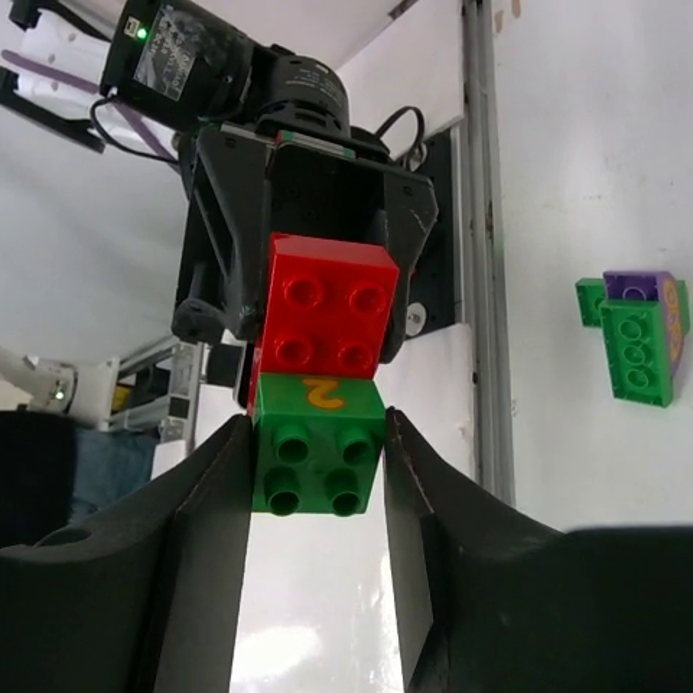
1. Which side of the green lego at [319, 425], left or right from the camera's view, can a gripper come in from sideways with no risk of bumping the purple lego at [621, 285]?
Left.
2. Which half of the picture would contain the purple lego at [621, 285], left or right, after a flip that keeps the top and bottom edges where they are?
Left.
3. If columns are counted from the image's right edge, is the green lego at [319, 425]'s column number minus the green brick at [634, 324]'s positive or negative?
Positive.
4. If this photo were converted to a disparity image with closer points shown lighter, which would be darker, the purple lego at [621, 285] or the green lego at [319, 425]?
The purple lego.
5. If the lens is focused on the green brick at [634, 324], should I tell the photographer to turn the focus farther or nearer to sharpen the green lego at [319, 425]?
Nearer.
